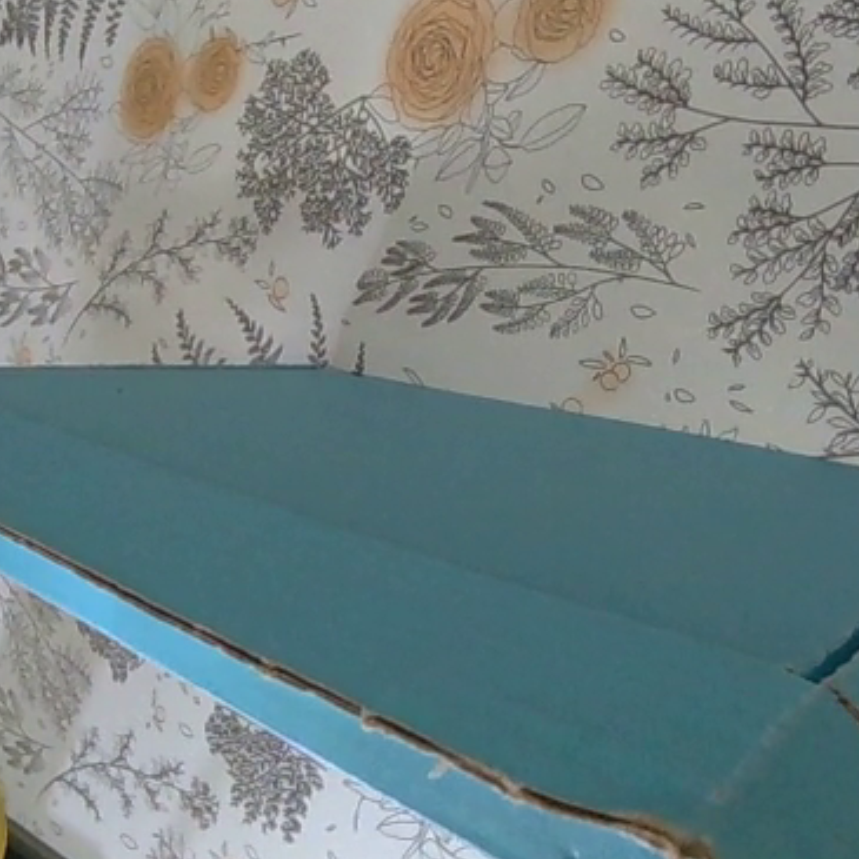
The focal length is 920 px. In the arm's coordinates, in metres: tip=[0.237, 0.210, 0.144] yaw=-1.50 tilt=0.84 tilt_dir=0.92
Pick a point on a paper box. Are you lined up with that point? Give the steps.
Paper box: pixel (655, 662)
Going straight down, the gripper lands at: (847, 627)
Error right in the image ≈ 0.023 m, ignoring height (the point only appears left of the landing spot because of the viewpoint)
Error up in the image ≈ 0.014 m, ignoring height (the point only appears below the landing spot because of the viewpoint)
Image right, in the arm's axes = (cos(yaw), sin(yaw)) = (cos(-1.50), sin(-1.50)) = (0.071, -0.997)
Image up, in the arm's axes = (-sin(yaw), cos(yaw)) = (0.997, 0.071)
Move = error right · image right + error up · image up = 0.023 · (0.071, -0.997) + 0.014 · (0.997, 0.071) = (0.016, -0.022) m
Target = tip + move = (0.237, 0.210) + (0.016, -0.022) = (0.253, 0.188) m
Length of the move = √(0.016² + (-0.022)²) = 0.027 m
Lined up (within 0.02 m)? 0.027 ≥ 0.02, so no
